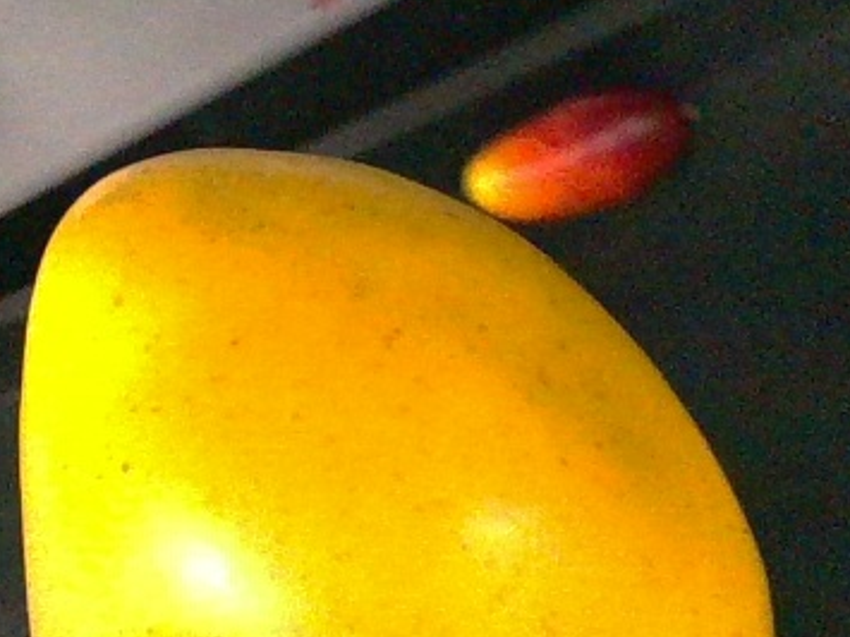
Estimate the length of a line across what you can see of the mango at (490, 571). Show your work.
Physical span ≈ 5.8 cm
Opposite edges: (27, 571), (765, 571)
Apparent span = 765 - 27 = 738 px
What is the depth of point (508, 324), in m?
0.072
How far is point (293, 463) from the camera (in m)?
0.065
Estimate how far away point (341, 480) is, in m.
0.065
